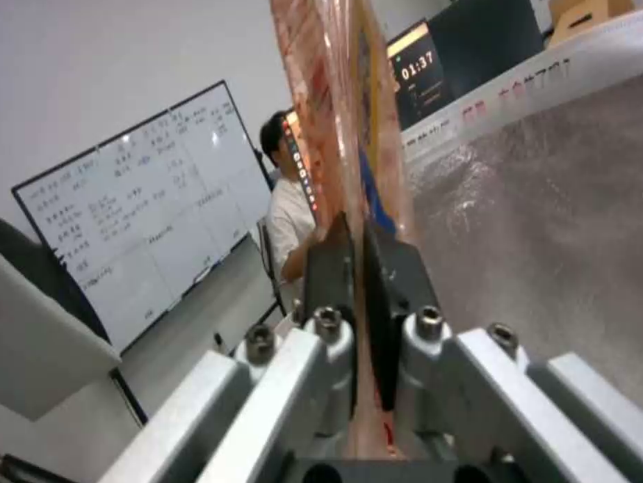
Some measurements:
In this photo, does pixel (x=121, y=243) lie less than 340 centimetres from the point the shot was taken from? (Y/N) Y
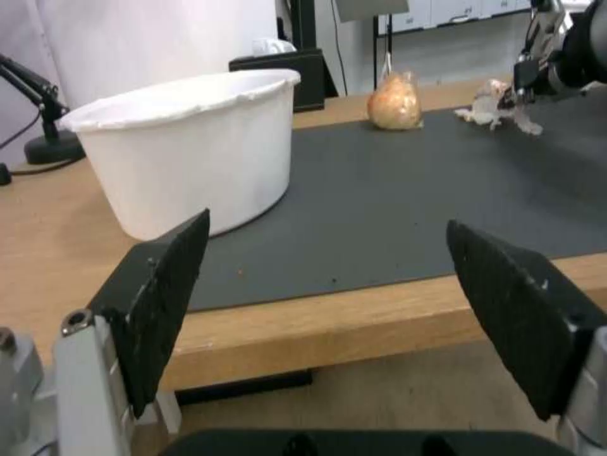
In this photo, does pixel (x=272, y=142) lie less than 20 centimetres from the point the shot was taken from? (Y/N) N
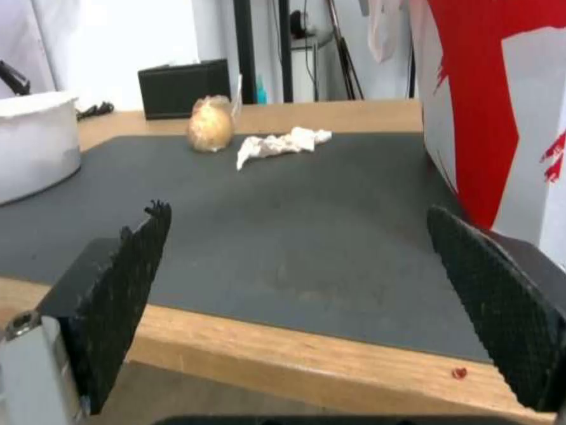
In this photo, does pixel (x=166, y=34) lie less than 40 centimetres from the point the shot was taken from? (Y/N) N
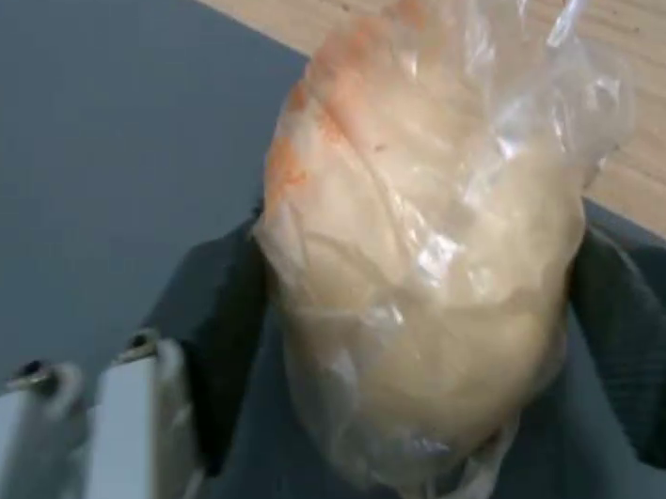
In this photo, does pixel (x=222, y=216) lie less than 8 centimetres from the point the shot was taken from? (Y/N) N
